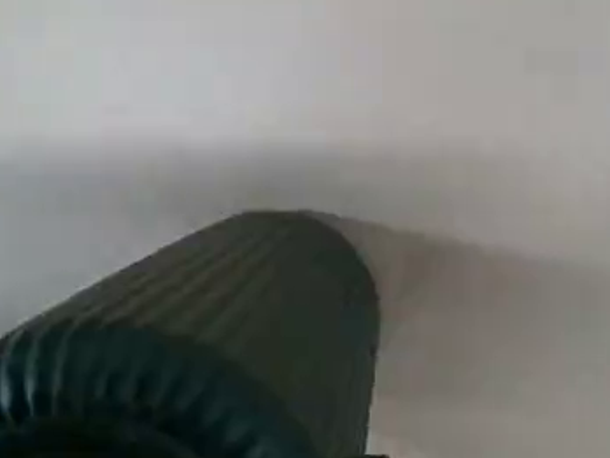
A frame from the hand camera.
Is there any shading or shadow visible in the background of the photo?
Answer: Yes, there is.
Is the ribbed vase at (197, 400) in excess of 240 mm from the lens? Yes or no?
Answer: No
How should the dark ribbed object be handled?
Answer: Grip its sides gently and steadily.
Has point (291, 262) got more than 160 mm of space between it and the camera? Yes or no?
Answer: Yes
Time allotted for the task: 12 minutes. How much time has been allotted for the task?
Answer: 12 minutes.
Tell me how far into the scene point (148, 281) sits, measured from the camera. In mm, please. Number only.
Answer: 171
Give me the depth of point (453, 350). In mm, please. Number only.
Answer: 299
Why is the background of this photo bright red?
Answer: The background is not bright red; it is a pale, greyish colour.
